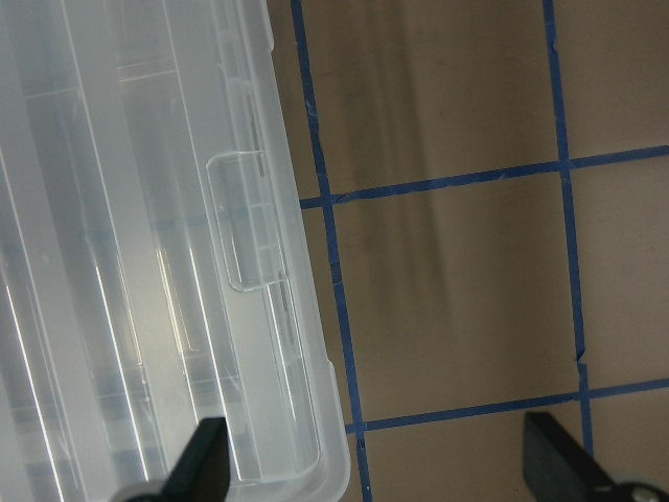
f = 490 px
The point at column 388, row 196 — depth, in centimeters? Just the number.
48.3
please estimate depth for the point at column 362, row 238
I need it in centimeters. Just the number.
48.7
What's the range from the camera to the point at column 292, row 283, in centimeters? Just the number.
30.8
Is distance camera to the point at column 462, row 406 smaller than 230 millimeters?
no
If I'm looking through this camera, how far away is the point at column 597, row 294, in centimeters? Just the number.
49.4
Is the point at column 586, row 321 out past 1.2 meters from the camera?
no
